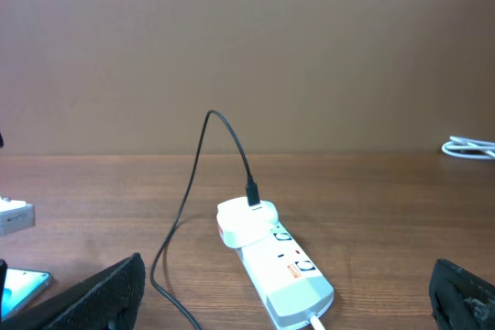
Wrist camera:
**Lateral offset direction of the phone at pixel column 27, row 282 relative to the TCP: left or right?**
Left

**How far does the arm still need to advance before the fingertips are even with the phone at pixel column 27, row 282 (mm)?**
Roughly 164 millimetres

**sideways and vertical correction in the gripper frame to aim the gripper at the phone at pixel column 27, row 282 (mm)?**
Left by 284 millimetres / down by 179 millimetres

